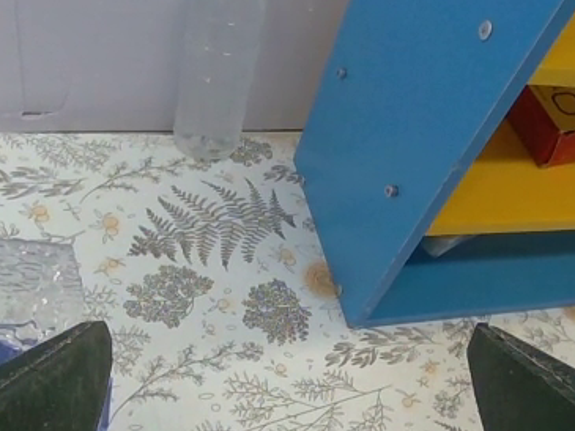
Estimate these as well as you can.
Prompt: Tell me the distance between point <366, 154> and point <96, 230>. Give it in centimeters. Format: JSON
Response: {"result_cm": 23.3}

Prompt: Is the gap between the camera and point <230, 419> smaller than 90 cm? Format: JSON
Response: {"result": true}

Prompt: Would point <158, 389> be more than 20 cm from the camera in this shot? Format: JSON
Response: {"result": true}

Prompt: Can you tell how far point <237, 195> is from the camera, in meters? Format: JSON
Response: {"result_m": 0.589}

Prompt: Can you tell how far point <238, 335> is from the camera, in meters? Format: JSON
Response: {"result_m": 0.493}

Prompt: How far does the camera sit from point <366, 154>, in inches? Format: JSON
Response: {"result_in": 19.0}

